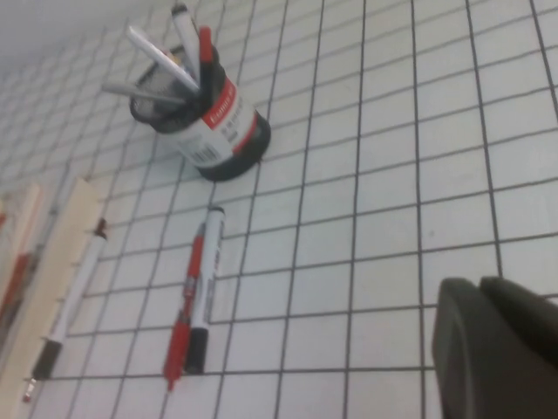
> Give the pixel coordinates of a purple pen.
not visible
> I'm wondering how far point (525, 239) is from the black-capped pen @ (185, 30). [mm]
273 mm
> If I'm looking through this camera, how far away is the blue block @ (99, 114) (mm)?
not in the image
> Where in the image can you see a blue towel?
blue towel not found
